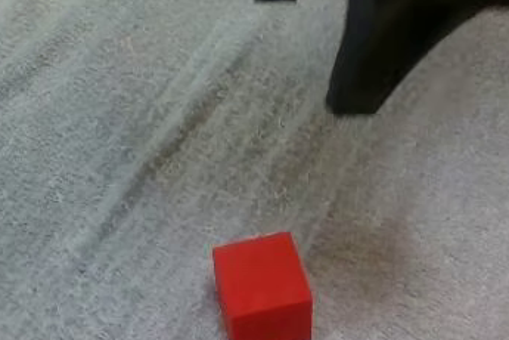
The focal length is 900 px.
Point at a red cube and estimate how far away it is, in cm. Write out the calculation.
Location: (266, 297)
Endpoints: (222, 304), (308, 283)
Span in pixels = √((308 - 222)² + (304 - 283)²) = 89 px
Actual span ≈ 3.9 cm
Distance from the camera = focal length · actual span / span in pixels = 900 · 3.9 / 89 = 39.4 cm
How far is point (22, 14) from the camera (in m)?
0.579
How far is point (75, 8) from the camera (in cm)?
57.9
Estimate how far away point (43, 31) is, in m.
0.566
